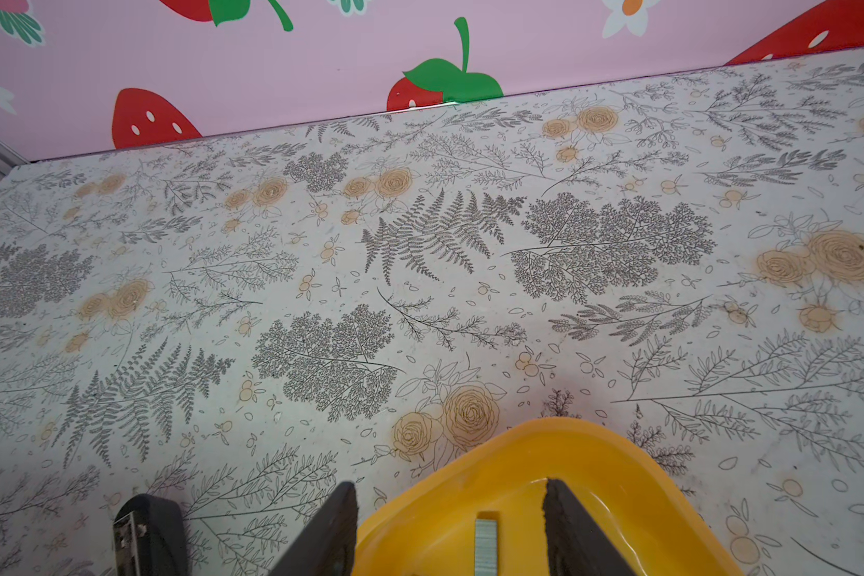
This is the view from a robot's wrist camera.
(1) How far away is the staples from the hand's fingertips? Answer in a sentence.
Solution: Distance is 125 mm.
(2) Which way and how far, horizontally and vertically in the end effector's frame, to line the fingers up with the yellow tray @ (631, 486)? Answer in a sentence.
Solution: Shift 87 mm right and 59 mm down.
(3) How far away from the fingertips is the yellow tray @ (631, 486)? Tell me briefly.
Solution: Around 115 mm to the yellow tray.
